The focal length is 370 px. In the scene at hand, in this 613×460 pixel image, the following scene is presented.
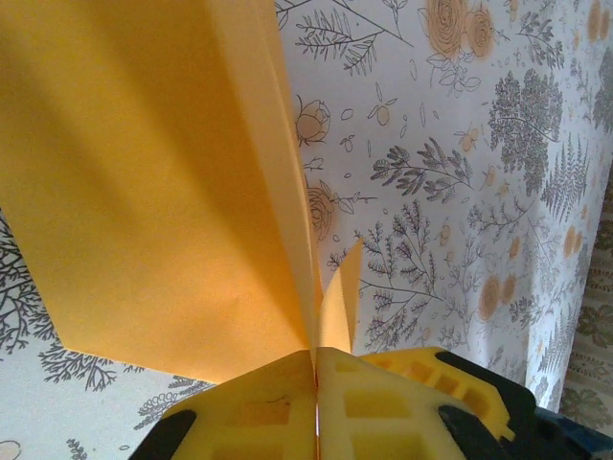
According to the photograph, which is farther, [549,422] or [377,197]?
[377,197]

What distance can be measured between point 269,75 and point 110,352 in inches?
4.17

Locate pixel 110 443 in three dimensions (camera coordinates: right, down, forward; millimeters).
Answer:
(-66, 70, 122)

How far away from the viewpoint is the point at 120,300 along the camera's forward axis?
11.4 centimetres

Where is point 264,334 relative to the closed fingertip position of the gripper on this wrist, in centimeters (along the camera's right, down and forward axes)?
(-1.9, 0.7, 5.3)

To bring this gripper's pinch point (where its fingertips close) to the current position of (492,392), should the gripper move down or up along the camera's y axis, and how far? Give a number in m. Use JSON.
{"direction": "down", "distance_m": 0.027}

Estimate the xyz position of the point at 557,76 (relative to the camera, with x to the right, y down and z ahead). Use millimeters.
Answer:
(225, -140, 334)

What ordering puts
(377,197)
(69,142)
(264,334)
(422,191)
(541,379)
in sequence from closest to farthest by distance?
(69,142) → (264,334) → (377,197) → (422,191) → (541,379)

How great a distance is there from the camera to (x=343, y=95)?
0.165m

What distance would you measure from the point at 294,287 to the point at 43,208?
3.44 inches

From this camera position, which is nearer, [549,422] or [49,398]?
[49,398]

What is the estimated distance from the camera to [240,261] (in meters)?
0.133

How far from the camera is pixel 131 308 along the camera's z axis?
4.57 inches

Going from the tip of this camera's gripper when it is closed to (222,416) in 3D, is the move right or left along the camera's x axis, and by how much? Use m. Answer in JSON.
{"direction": "left", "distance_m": 0.017}

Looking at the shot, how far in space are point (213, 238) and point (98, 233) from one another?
1.35 inches

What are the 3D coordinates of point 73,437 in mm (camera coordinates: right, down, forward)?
(-73, 64, 115)

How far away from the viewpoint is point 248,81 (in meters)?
0.123

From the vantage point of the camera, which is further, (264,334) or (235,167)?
(264,334)

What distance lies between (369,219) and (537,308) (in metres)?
0.324

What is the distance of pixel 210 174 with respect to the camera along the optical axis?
0.394ft

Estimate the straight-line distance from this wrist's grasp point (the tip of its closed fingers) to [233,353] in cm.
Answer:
5.8

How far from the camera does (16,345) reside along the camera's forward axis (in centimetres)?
10.1

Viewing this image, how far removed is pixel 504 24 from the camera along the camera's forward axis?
0.251 m

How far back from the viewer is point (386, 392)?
7.0cm

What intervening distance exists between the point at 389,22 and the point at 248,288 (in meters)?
0.140

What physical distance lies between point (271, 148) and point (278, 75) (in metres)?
0.027

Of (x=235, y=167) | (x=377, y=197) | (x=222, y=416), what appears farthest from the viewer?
(x=377, y=197)
